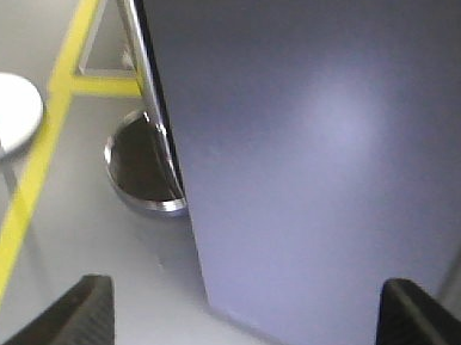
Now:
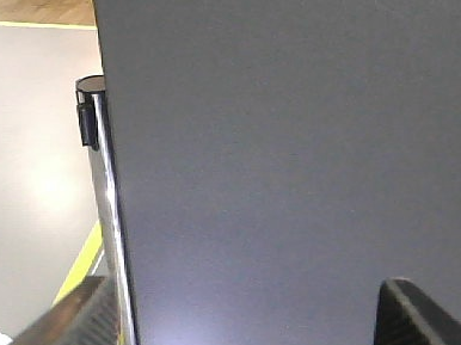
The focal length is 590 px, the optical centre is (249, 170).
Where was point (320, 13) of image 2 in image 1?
out of view
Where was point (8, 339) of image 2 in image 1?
[25, 78]
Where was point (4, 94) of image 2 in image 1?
out of view
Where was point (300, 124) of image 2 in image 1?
out of view
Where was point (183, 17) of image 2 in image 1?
out of view
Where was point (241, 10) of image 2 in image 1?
out of view
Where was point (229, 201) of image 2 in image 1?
out of view
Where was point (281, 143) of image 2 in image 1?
out of view
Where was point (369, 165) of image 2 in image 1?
out of view
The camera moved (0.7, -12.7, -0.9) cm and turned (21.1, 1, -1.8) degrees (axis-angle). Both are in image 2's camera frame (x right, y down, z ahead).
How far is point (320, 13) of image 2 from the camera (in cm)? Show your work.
Same point in image 1: out of view, so can't triangulate
Depth: about 40.5 cm
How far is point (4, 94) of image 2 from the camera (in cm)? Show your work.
Same point in image 1: out of view, so can't triangulate
Depth: about 300.2 cm
